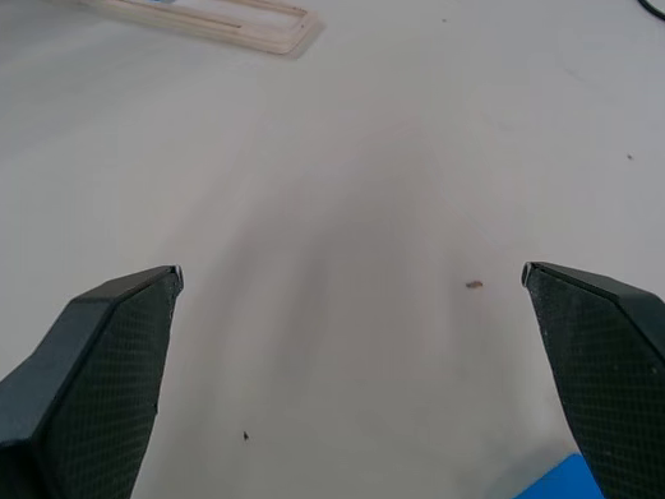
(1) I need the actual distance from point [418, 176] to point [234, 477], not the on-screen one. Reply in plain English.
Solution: Best guess: 14.5 centimetres.
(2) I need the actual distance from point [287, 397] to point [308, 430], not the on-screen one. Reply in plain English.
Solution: Best guess: 1.1 centimetres.
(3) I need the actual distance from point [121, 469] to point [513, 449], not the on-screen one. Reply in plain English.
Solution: Best guess: 10.0 centimetres.
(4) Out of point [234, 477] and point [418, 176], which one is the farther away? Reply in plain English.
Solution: My answer is point [418, 176].
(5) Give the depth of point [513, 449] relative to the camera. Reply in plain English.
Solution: That's 13.1 centimetres.
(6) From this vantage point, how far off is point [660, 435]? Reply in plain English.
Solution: Point [660, 435] sits about 6.4 centimetres away.
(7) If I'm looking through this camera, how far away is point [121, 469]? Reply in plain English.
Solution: About 7.2 centimetres.
